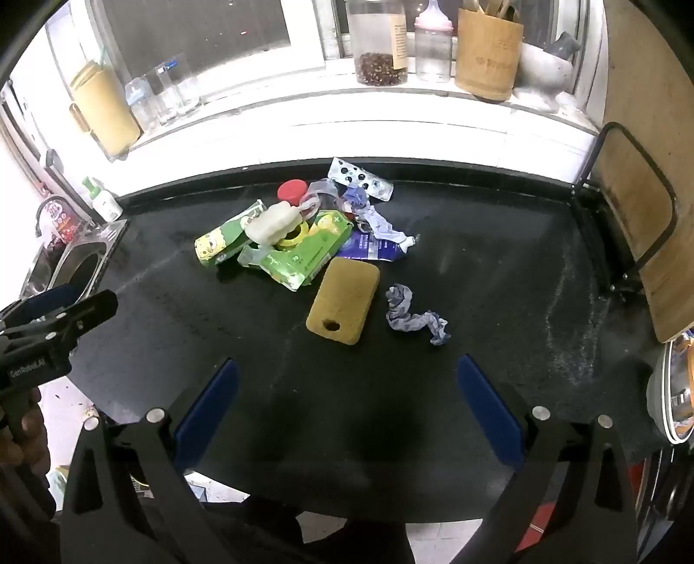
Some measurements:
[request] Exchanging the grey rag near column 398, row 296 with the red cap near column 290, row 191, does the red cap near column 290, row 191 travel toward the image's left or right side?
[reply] right
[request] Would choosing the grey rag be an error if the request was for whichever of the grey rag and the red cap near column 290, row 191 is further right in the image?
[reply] no
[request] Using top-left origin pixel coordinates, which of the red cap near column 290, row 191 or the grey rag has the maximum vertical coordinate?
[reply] the grey rag
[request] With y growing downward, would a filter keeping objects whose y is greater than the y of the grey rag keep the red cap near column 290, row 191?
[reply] no
